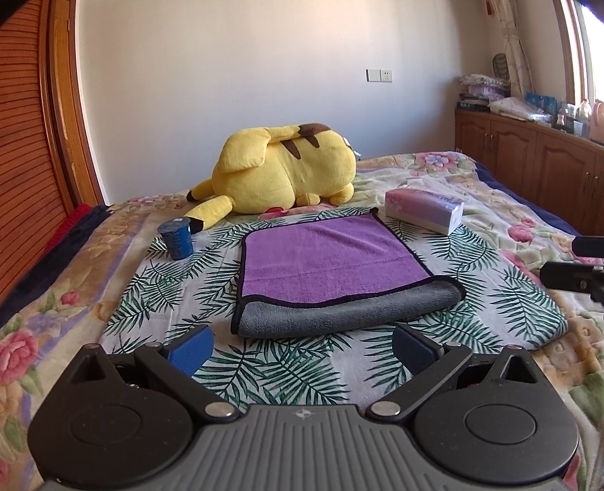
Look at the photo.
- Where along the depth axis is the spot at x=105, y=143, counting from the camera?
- 54.3 inches
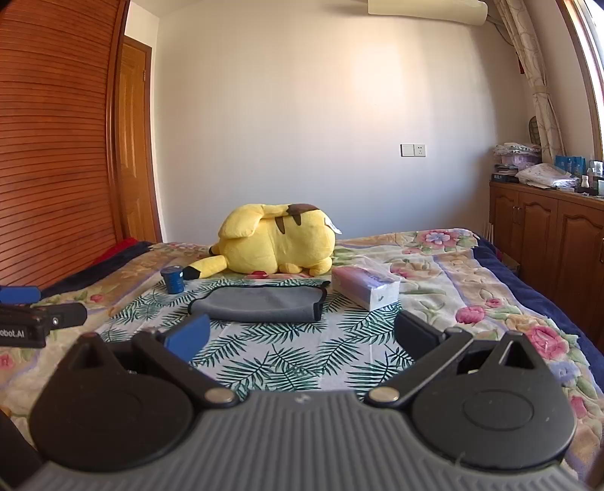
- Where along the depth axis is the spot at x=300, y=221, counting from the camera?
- 34.4 inches
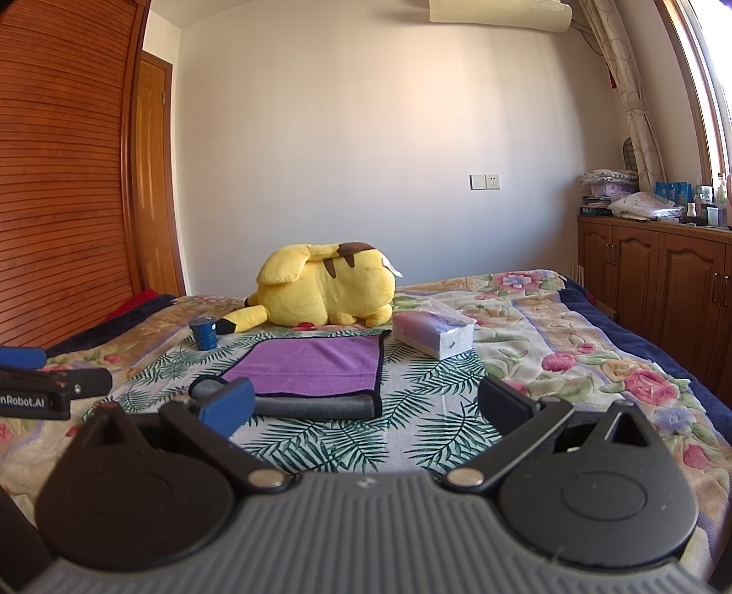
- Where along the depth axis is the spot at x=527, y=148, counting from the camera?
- 64.8 inches
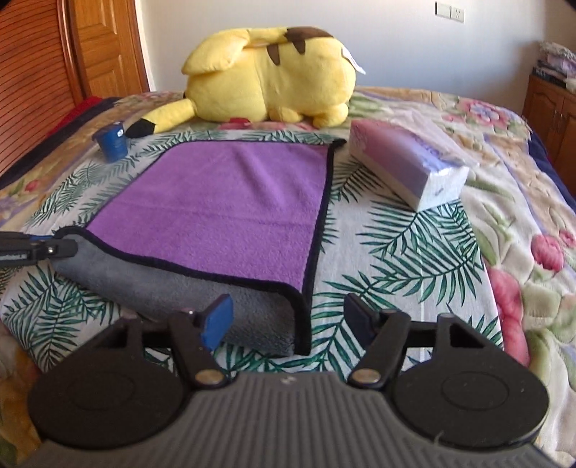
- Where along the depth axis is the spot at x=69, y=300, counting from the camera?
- 7.8 inches
